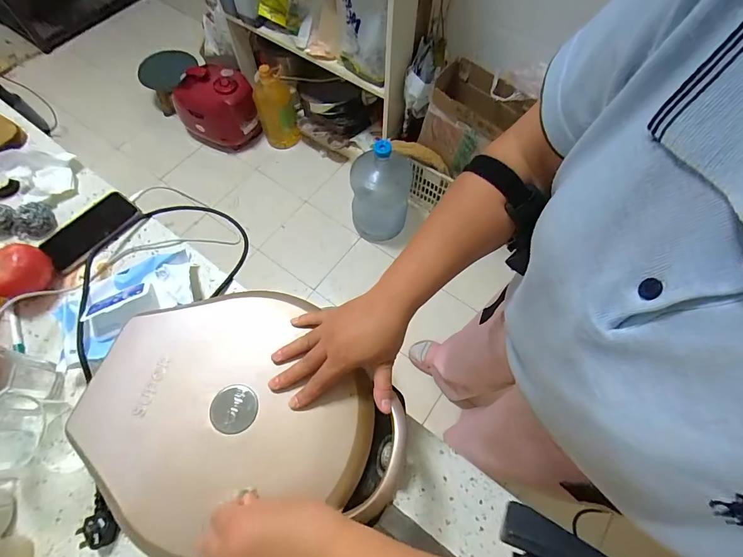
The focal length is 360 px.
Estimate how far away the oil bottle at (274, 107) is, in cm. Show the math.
Edges: (264, 64), (288, 148)
True size ≈ 41.3 cm
Size in pixels = √((288 - 264)² + (148 - 64)²) = 87 px
Distance = focal length · true size / size in pixels = 360 · 41.3 / 87 = 170.9 cm
